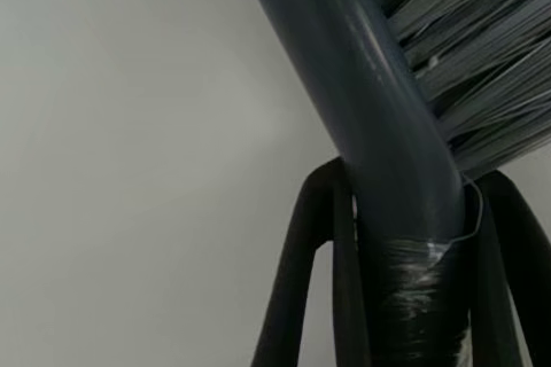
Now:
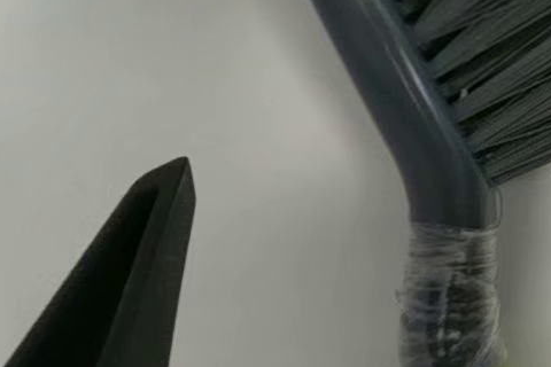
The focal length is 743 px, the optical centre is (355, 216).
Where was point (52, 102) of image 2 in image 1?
out of view
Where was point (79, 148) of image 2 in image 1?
out of view
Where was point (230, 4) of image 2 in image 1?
out of view
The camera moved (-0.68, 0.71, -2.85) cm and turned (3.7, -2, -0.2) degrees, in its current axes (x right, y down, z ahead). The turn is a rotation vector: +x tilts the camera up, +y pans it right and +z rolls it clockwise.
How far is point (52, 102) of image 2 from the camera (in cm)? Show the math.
Same point in image 1: out of view, so can't triangulate
Depth by eye ≈ 20.8 cm
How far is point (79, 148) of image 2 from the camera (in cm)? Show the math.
Same point in image 1: out of view, so can't triangulate
Depth by eye ≈ 20.6 cm
